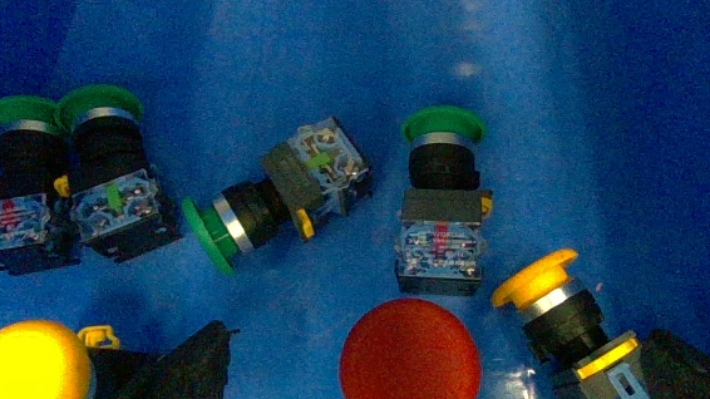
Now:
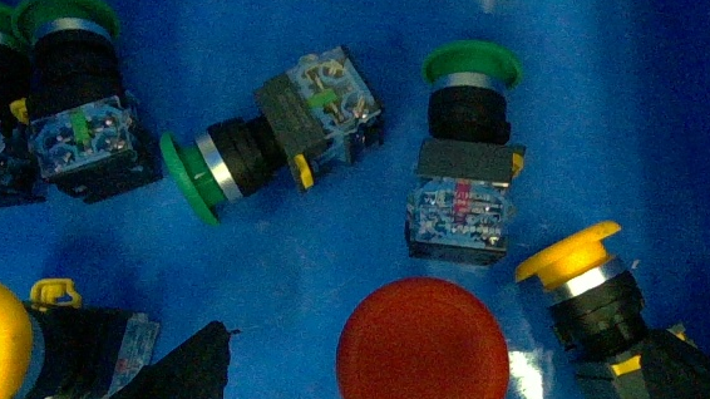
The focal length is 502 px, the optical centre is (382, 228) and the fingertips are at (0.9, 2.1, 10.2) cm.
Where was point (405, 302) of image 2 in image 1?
[395, 317]
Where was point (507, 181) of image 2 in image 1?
[479, 220]
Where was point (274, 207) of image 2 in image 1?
[280, 257]
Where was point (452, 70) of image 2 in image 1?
[426, 131]
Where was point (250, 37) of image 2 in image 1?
[254, 114]
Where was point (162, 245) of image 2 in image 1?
[184, 295]
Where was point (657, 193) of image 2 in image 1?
[612, 226]
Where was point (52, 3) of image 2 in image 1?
[88, 95]
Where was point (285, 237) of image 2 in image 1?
[291, 282]
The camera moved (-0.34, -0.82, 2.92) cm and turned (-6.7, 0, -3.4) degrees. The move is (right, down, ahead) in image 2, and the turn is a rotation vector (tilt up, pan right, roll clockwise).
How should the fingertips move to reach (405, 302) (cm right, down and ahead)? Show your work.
Match in image 1: (395, 317)
Lens distortion: small
Without the rotation = (395, 317) rotated by (6.7, 0, 3.4) degrees = (391, 258)
Disparity in y = 258 − 302 = -44 px
Pixels from centre = 258 − 228 = 30 px
Depth = (focal length × move down − pixels from centre × move ahead) ÷ disparity = (502 × (-0.82) − 30 × 2.92) ÷ (-44) = (-411.64 − 87.6) ÷ (-44) = -499.24 ÷ (-44) = 11.3 cm
Right of the camera = (x − centre x) × depth ÷ focal length = (405 − 382) × 11.3 ÷ 502 = 0.5 cm
Down from the camera = (y − centre y) × depth ÷ focal length = (302 − 228) × 11.3 ÷ 502 = 1.7 cm
From the fingertips = (right, down, depth) − fingertips = (0.5, 1.7, 11.3) − (0.9, 2.1, 10.2) = (-0.4, -0.4, 1.1) cm
Would the fingertips close on that exact spot? maybe
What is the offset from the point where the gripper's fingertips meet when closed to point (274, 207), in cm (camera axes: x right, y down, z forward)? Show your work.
Match in image 1: (280, 257)
Lens distortion: small
Without the rotation = (280, 257) rotated by (6.7, 0, 3.4) degrees = (280, 192)
Disparity in y = 192 − 207 = -15 px
Pixels from centre = 192 − 228 = -36 px
Depth = (focal length × move down − pixels from centre × move ahead) ÷ disparity = (502 × (-0.82) − (-36) × 2.92) ÷ (-15) = (-411.64 − (-105.12)) ÷ (-15) = -306.52 ÷ (-15) = 20.4 cm
Right of the camera = (x − centre x) × depth ÷ focal length = (274 − 382) × 20.4 ÷ 502 = -4.4 cm
Down from the camera = (y − centre y) × depth ÷ focal length = (207 − 228) × 20.4 ÷ 502 = -0.9 cm
From the fingertips = (right, down, depth) − fingertips = (-4.4, -0.9, 20.4) − (0.9, 2.1, 10.2) = (-5.3, -3.0, 10.2) cm
Would the fingertips close on that exact spot? no
